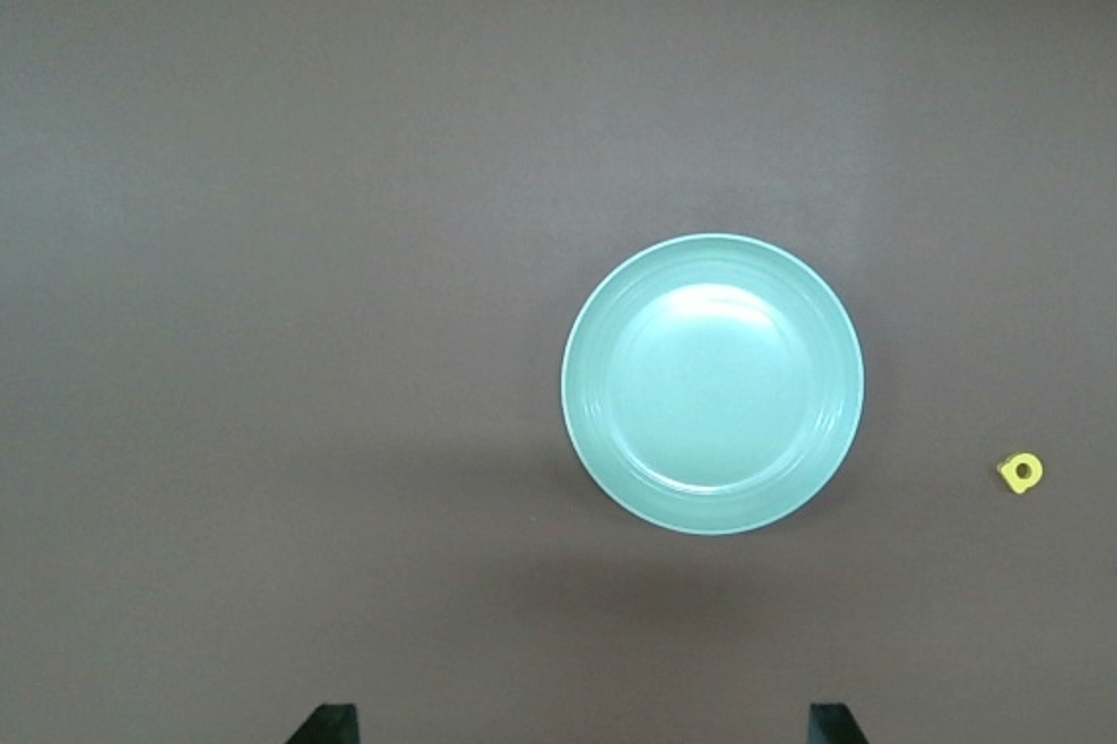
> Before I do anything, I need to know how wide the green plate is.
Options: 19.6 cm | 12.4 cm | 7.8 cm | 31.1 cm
19.6 cm
